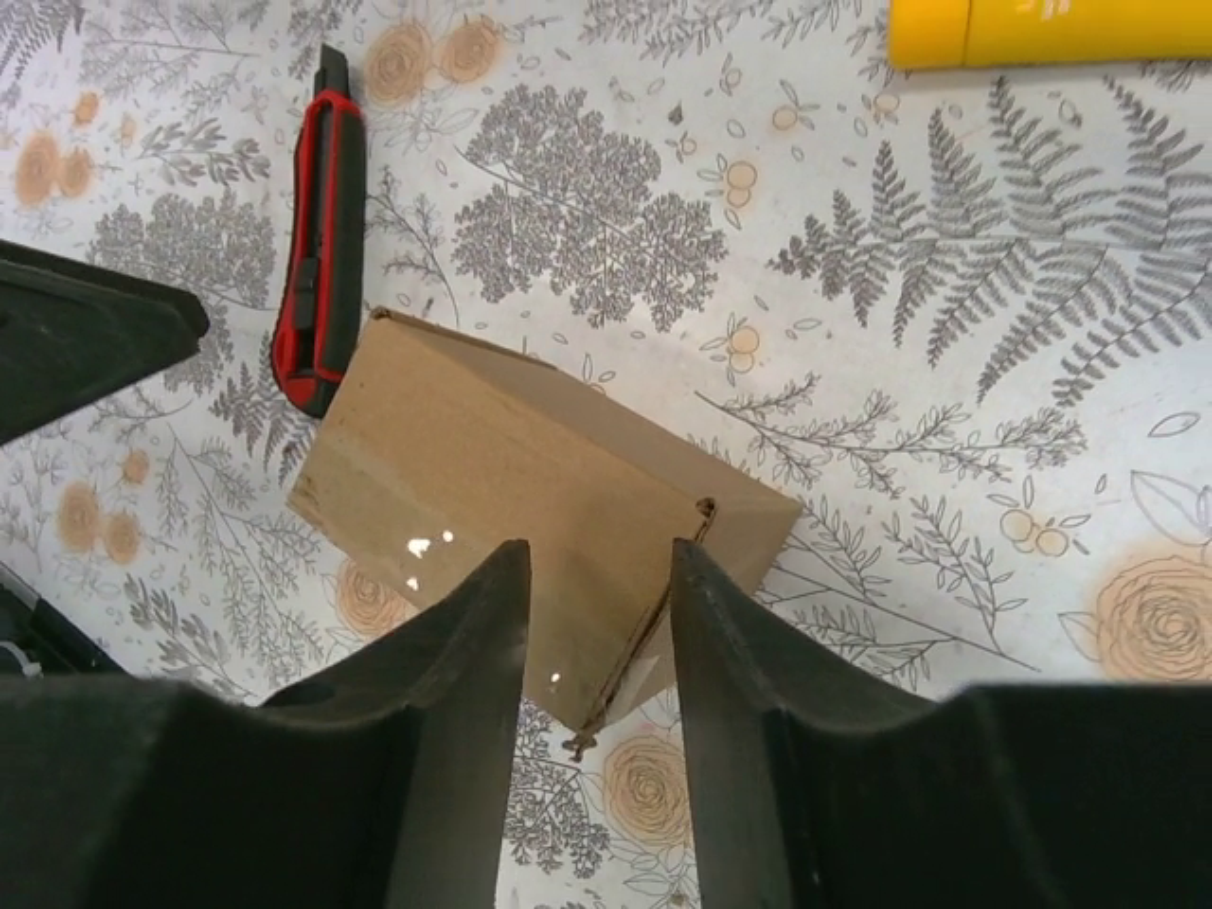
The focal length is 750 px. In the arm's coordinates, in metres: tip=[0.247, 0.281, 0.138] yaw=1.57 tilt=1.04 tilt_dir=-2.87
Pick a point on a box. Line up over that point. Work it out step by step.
Box: pixel (457, 445)
Spot straight below the gripper: (633, 556)
Offset right in the image ≈ -0.047 m
Offset up in the image ≈ 0.027 m
Image right, in the arm's axes = (cos(yaw), sin(yaw)) = (cos(1.57), sin(1.57)) = (0.001, 1.000)
Image up, in the arm's axes = (-sin(yaw), cos(yaw)) = (-1.000, 0.001)
Move = offset right · image right + offset up · image up = -0.047 · (0.001, 1.000) + 0.027 · (-1.000, 0.001) = (-0.027, -0.047) m
Target = tip + move = (0.247, 0.281) + (-0.027, -0.047) = (0.220, 0.234) m
Length of the move = √((-0.027)² + (-0.047)²) = 0.054 m
Lined up before moving (within 0.02 m)? 0.054 ≥ 0.02, so no
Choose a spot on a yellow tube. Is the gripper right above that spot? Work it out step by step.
Yellow tube: pixel (932, 33)
Spot straight below the gripper: (633, 556)
Offset right in the image ≈ 0.066 m
Offset up in the image ≈ 0.152 m
Image right, in the arm's axes = (cos(yaw), sin(yaw)) = (cos(1.57), sin(1.57)) = (0.001, 1.000)
Image up, in the arm's axes = (-sin(yaw), cos(yaw)) = (-1.000, 0.001)
Move = offset right · image right + offset up · image up = 0.066 · (0.001, 1.000) + 0.152 · (-1.000, 0.001) = (-0.152, 0.066) m
Target = tip + move = (0.247, 0.281) + (-0.152, 0.066) = (0.095, 0.347) m
Length of the move = √((-0.152)² + 0.066²) = 0.166 m
Lined up (within 0.02 m)? 0.166 ≥ 0.02, so no
